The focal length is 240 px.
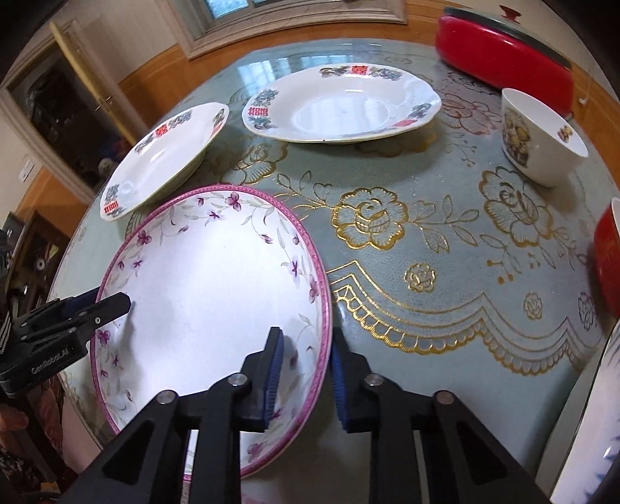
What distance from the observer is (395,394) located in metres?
0.068

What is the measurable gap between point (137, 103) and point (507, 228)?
2800 millimetres

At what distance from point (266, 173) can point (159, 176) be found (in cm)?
15.5

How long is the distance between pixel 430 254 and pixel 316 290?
0.267 ft

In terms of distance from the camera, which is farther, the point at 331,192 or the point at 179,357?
the point at 331,192

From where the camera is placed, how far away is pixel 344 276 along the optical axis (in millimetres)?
148

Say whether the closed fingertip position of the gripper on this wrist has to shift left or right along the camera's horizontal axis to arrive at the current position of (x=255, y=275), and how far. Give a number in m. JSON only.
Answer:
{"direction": "left", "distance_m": 0.033}

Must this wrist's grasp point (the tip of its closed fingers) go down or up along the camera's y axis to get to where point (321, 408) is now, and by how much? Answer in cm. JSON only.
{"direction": "down", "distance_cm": 4.1}

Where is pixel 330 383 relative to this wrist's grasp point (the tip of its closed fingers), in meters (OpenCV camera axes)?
(0.013, 0.027, -0.007)

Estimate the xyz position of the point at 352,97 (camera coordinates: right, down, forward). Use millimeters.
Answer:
(55, -201, 219)

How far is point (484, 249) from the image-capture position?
132 millimetres

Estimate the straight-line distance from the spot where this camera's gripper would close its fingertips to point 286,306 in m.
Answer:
0.021

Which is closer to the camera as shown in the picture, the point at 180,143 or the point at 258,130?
the point at 258,130

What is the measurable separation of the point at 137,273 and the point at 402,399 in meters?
0.217

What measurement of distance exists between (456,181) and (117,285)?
310 mm

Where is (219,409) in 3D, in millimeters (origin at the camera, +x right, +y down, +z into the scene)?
(-26, 43, 61)

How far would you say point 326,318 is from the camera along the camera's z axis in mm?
108

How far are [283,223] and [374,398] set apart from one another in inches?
4.28

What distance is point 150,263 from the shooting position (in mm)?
177

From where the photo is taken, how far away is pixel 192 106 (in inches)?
14.11

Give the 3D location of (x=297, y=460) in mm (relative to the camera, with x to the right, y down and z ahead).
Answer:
(-5, 111, 106)

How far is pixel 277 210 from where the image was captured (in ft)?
0.470

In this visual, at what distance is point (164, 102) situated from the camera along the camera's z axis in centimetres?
146.8

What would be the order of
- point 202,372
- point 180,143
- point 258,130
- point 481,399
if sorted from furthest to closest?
point 180,143, point 258,130, point 202,372, point 481,399

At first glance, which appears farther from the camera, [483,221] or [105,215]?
[105,215]

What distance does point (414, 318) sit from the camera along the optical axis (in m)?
0.127

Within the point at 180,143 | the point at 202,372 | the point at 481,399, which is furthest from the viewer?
the point at 180,143
